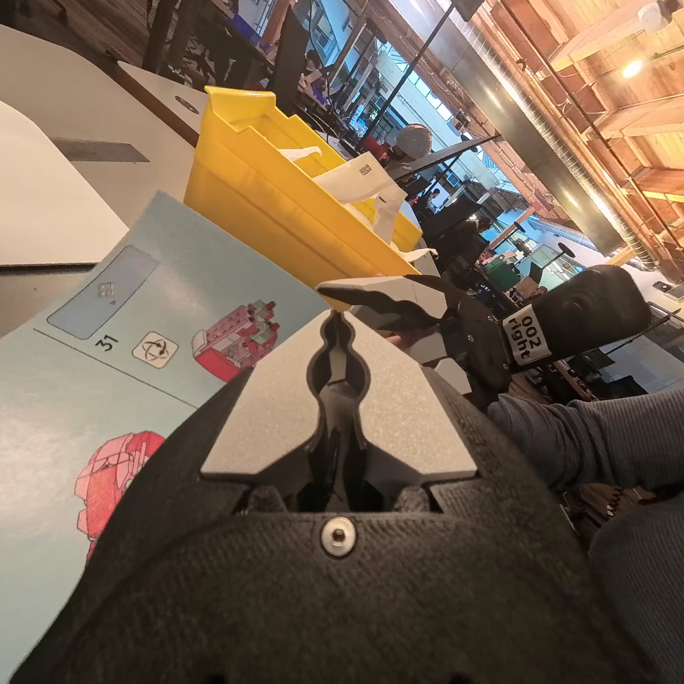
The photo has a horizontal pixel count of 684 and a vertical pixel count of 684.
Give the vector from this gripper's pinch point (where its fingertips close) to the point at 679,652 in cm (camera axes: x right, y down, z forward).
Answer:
(28.2, 27.5, 8.7)

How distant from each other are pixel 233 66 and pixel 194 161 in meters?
3.458

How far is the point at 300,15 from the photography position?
15.065 feet

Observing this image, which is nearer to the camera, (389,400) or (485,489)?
(485,489)

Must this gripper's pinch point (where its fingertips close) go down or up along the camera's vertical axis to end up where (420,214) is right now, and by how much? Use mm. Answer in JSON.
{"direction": "up", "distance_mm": 1901}

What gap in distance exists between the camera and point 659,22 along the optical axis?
2485mm

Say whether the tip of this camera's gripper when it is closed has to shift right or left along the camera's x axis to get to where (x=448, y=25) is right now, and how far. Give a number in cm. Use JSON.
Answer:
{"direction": "right", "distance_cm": 163.5}

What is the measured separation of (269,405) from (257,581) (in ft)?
0.136

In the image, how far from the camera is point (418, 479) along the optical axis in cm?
6.4

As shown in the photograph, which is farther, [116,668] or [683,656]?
[683,656]

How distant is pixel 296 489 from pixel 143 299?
136 millimetres

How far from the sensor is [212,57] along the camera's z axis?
2524mm

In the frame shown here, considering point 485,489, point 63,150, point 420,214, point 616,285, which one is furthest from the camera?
point 420,214

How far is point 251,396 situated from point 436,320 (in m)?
0.155

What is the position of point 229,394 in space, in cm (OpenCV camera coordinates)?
(-3.3, 1.6, 8.4)

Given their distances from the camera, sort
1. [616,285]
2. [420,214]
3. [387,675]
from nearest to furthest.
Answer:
[387,675] → [616,285] → [420,214]

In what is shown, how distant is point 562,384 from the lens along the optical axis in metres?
2.907

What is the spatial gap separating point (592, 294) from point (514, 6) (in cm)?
648.9

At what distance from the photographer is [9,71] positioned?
23.6cm

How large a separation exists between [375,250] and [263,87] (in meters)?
3.848

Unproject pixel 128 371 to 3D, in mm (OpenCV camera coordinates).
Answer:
(-107, 15, 143)

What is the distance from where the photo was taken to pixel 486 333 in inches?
8.62

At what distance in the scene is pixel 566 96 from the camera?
14.583 feet

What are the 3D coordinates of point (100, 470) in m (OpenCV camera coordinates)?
(-0.094, 0.050, 0.112)

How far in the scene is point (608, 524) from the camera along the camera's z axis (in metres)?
0.348

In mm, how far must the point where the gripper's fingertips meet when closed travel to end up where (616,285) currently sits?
152

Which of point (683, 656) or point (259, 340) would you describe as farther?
point (683, 656)
